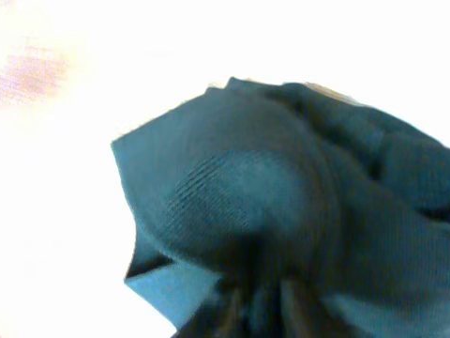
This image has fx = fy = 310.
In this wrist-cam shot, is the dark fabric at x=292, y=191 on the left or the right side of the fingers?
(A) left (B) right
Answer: (B)
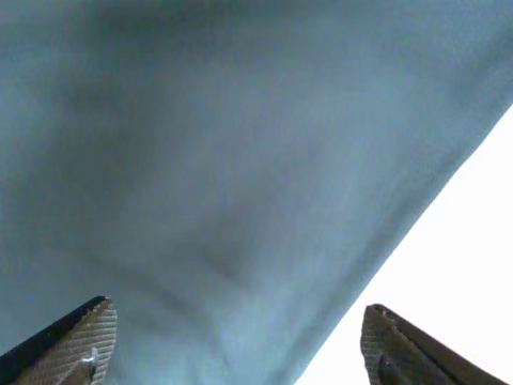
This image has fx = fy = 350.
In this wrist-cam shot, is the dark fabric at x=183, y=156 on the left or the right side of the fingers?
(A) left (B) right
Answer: (A)
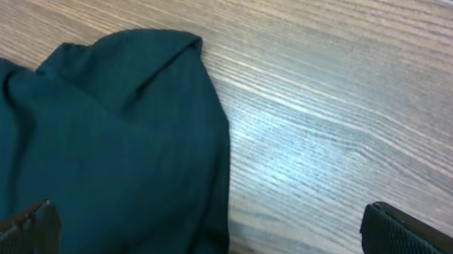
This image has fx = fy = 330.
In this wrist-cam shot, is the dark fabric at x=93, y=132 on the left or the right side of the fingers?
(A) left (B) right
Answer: (A)
